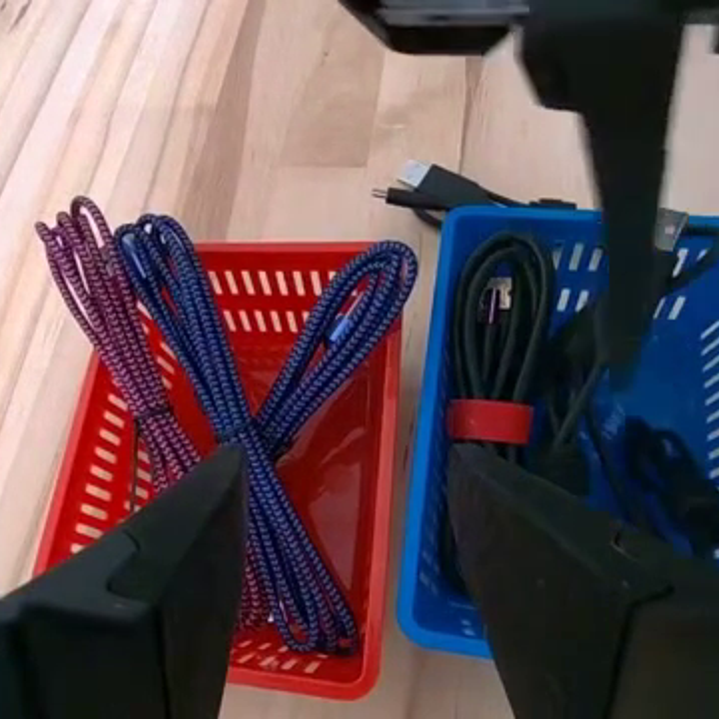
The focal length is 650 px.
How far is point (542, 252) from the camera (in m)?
0.226
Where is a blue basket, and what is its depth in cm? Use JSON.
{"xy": [692, 392], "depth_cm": 24.8}
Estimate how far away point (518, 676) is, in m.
0.082
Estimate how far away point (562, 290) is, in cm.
25.2
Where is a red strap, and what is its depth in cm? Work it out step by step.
Location: (486, 420)
Edge pixels: (447, 417), (531, 425)
Apparent span = √((531 − 447)² + (425 − 417)²) = 84 px
Actual span ≈ 2.7 cm
Depth = focal length × actual span / apparent span = 650 × 2.7 / 84 = 20.9 cm
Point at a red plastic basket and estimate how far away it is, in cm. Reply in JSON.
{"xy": [270, 278], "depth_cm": 25.7}
